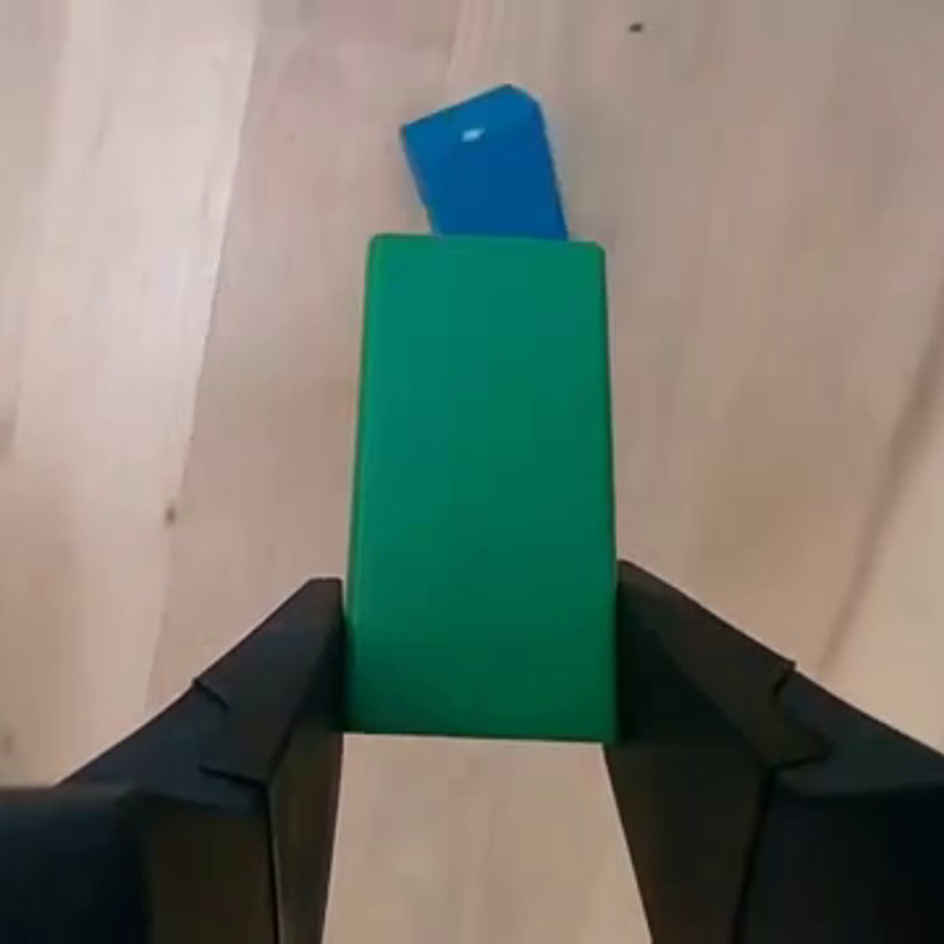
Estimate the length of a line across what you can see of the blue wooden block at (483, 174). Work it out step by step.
Real span ≈ 3.2 cm
Opposite edges: (418, 192), (552, 156)
Span in the image = √((552 - 418)² + (192 - 156)²) = 139 px
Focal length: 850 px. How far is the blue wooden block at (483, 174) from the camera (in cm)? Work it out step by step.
Distance = focal length × real span / span in the image = 850 × 3.2 / 139 = 19.6 cm
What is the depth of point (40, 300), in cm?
22.0
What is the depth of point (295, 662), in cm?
8.0
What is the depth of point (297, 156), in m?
0.213
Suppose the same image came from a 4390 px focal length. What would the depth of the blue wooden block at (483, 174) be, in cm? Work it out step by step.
Distance = focal length × real span / span in the image = 4390 × 3.2 / 139 = 101.1 cm
